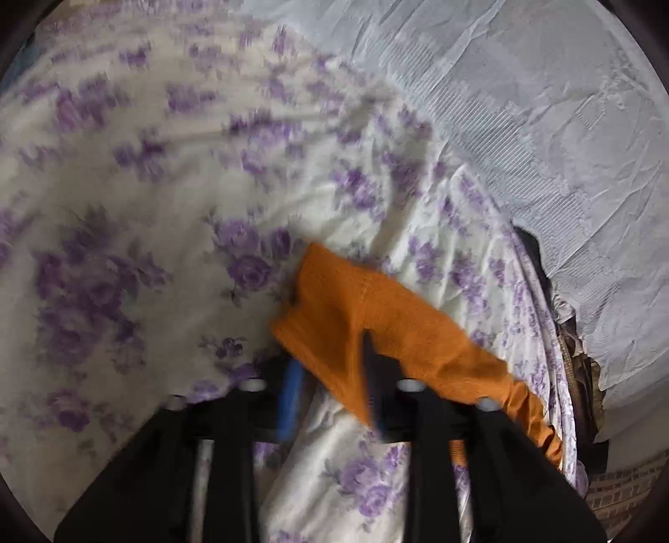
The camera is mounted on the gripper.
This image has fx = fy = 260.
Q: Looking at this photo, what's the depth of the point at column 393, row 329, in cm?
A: About 14.1 cm.
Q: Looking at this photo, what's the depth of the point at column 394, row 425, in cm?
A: About 6.7 cm.
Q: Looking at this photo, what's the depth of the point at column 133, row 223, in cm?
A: About 9.3 cm.
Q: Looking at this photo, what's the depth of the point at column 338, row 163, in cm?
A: About 19.5 cm.
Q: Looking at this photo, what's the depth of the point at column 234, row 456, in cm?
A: About 4.8 cm.
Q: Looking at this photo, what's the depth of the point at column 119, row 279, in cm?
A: About 8.1 cm.
